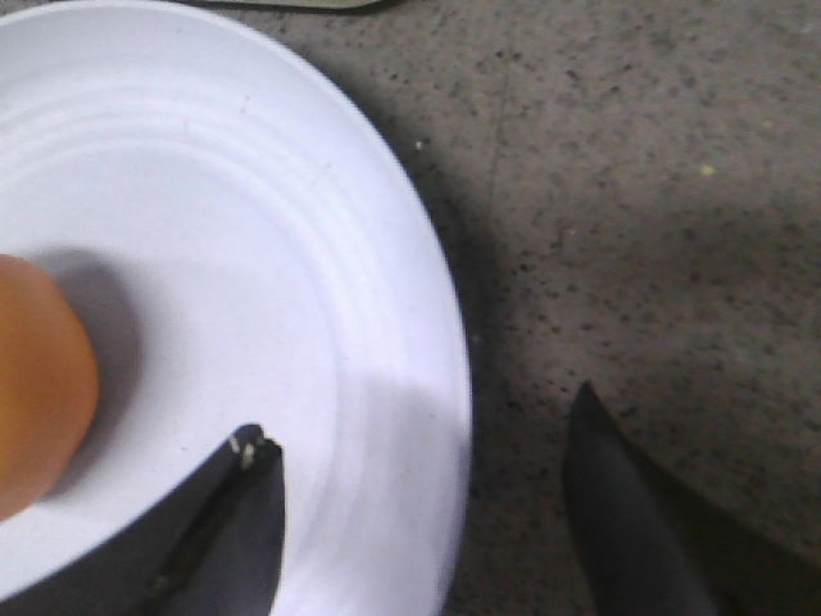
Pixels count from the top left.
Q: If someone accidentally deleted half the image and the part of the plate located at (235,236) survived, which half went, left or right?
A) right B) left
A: A
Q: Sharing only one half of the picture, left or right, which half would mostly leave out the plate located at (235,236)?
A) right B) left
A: A
